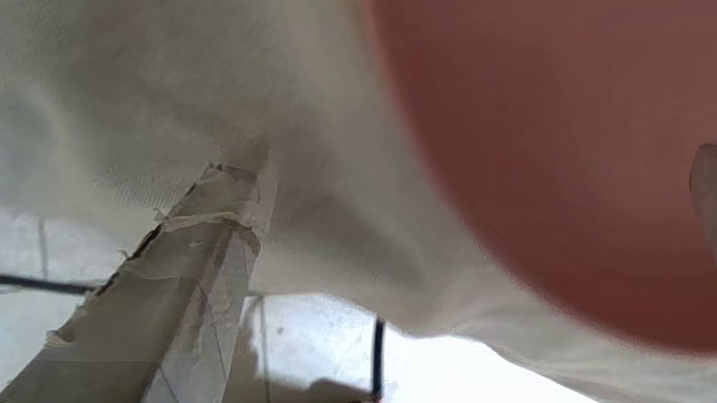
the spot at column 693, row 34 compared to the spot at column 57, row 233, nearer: The spot at column 693, row 34.
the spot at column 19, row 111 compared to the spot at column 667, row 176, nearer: The spot at column 19, row 111.
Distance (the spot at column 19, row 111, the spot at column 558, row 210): 4.8 inches.
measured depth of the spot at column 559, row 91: 5.7 inches.
